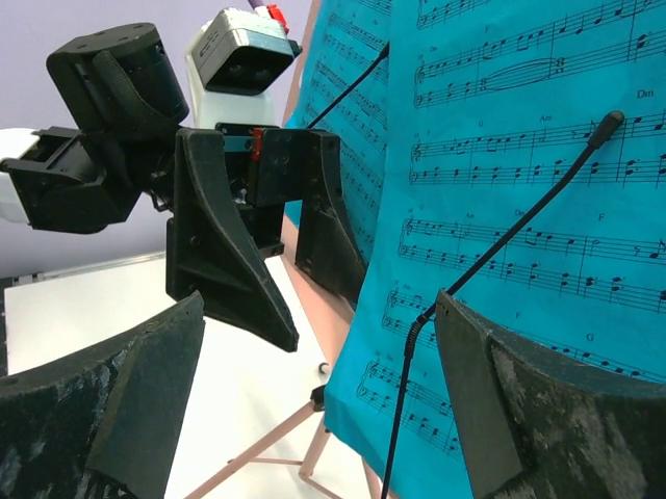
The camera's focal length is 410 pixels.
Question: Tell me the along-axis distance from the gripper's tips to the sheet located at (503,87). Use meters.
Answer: 0.091 meters.

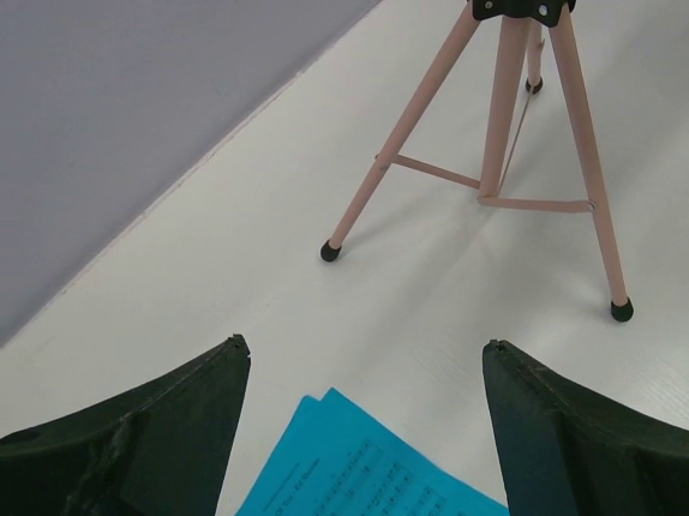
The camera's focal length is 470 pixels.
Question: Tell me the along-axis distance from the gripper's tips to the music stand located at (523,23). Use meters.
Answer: 0.240 meters.

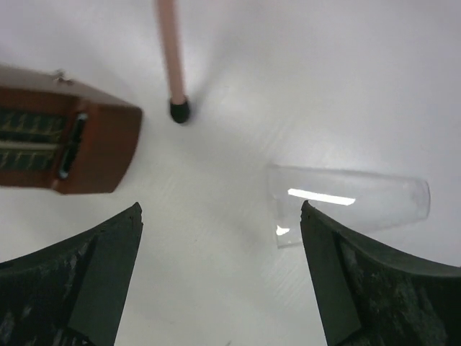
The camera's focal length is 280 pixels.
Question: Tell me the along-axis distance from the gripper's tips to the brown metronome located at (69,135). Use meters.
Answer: 0.085 meters.

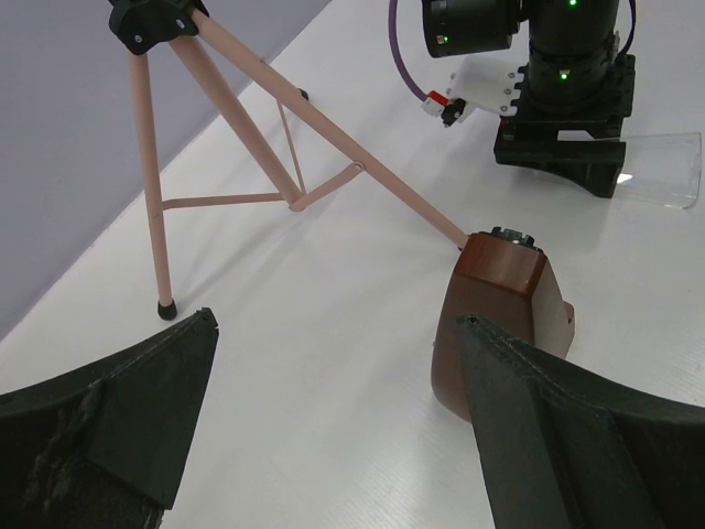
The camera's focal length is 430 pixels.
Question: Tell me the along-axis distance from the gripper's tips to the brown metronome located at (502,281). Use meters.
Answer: 0.043 meters.

